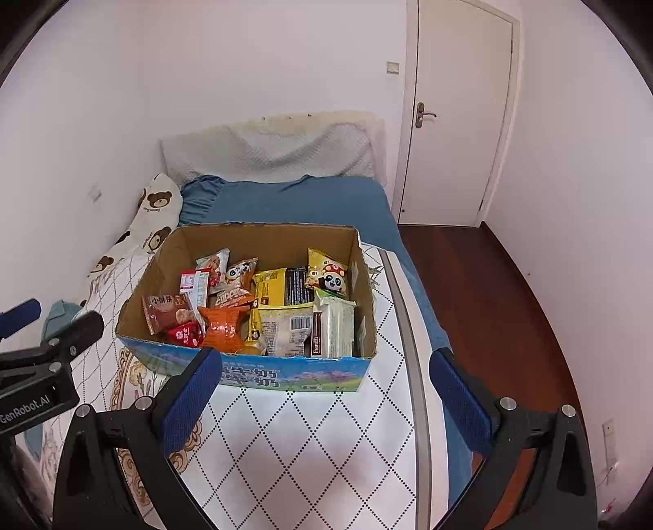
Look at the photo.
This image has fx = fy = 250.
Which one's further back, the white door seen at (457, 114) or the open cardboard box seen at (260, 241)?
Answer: the white door
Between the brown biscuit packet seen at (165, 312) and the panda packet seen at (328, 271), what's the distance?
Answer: 285 mm
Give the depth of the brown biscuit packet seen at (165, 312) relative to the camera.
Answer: 338 mm
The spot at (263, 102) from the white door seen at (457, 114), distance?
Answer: 1364 mm
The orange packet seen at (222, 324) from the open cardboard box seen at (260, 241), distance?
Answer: 176 mm
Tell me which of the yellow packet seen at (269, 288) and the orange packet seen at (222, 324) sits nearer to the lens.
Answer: the orange packet
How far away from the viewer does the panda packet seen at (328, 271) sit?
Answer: 435 mm
